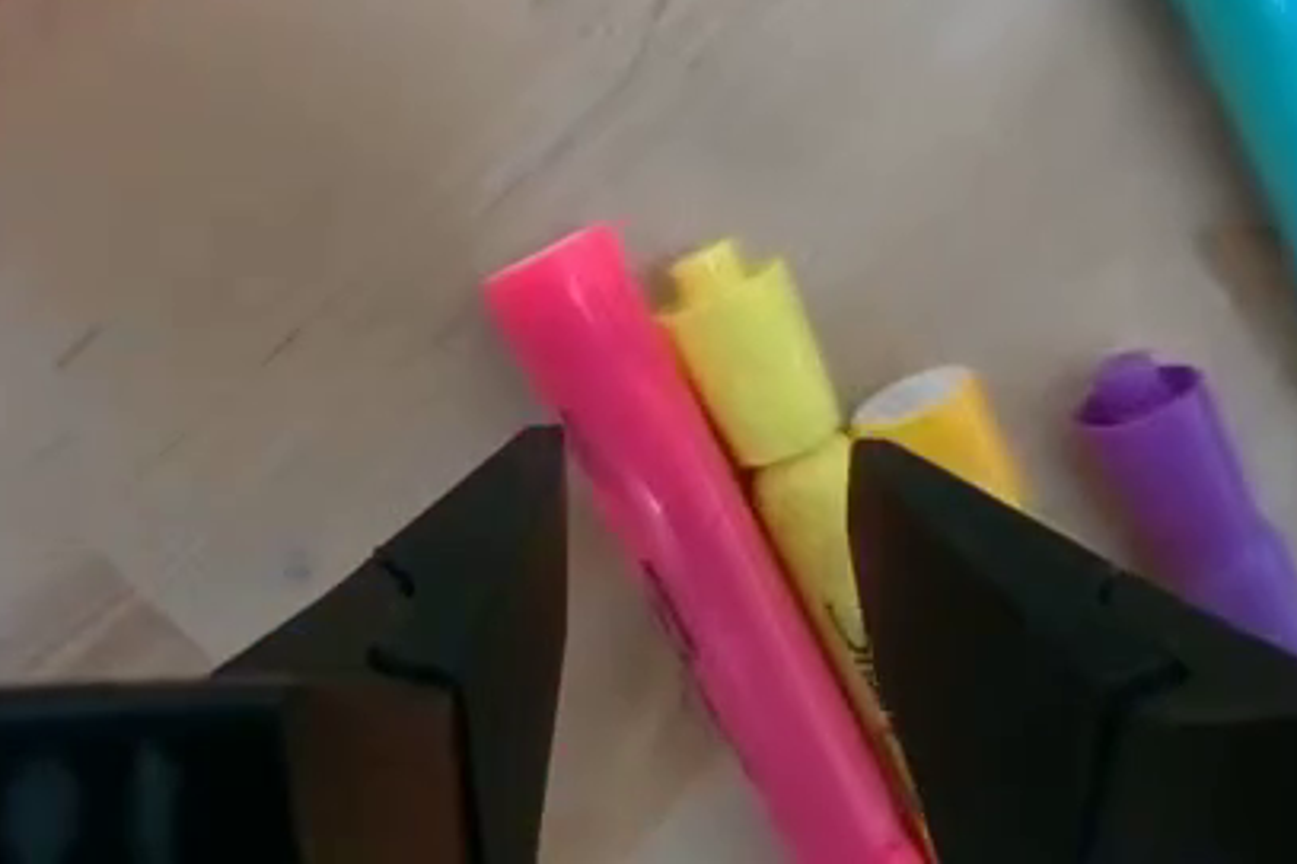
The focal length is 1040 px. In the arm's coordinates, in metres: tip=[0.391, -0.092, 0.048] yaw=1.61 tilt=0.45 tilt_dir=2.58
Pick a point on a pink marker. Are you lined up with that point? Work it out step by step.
Pink marker: pixel (683, 527)
Spot straight below the gripper: (669, 457)
Error right in the image ≈ 0.002 m
Error up in the image ≈ -0.008 m
Image right, in the arm's axes = (cos(yaw), sin(yaw)) = (cos(1.61), sin(1.61)) = (-0.039, 0.999)
Image up, in the arm's axes = (-sin(yaw), cos(yaw)) = (-0.999, -0.039)
Move = error right · image right + error up · image up = 0.002 · (-0.039, 0.999) + (-0.008) · (-0.999, -0.039) = (0.008, 0.002) m
Target = tip + move = (0.391, -0.092) + (0.008, 0.002) = (0.399, -0.090) m
Distance to move = √(0.008² + 0.002²) = 0.008 m
Lined up (within 0.02 m)? 0.008 < 0.02, so yes
